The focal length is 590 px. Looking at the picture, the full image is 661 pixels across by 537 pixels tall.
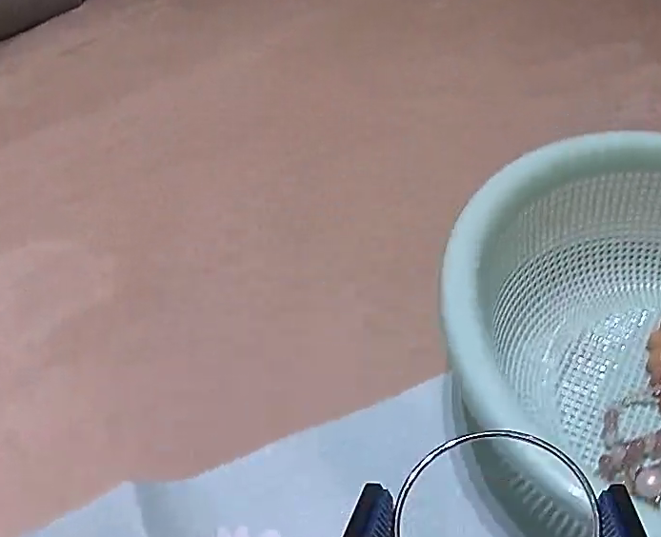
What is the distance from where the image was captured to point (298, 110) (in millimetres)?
457

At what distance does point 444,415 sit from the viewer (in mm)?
239

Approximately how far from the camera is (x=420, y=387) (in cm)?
25.2

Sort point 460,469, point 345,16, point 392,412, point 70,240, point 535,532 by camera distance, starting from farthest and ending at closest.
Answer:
point 345,16, point 70,240, point 392,412, point 460,469, point 535,532

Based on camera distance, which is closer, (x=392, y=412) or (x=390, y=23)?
(x=392, y=412)

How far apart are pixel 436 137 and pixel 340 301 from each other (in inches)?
6.59

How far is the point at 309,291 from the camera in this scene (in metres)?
0.304

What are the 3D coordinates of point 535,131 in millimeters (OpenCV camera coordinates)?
(143, -102, 399)

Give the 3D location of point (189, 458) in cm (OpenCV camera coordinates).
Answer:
(-6.3, 7.7, 23.8)

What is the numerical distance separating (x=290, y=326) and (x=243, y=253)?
0.216ft

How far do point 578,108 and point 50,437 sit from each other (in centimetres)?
42.3

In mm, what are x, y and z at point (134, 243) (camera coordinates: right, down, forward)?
(-125, -19, 357)

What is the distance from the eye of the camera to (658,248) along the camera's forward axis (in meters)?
0.273

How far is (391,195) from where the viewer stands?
14.02 inches

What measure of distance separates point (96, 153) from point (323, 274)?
10.42 inches

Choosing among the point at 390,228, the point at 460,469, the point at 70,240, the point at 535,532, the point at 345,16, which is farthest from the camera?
the point at 345,16

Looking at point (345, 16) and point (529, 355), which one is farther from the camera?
point (345, 16)

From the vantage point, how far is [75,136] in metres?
0.496

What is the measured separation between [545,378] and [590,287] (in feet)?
0.212

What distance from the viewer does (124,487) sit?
21.2cm

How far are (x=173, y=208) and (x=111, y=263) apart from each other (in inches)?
2.25

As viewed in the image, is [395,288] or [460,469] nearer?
[460,469]

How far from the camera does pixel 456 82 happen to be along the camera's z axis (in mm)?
468
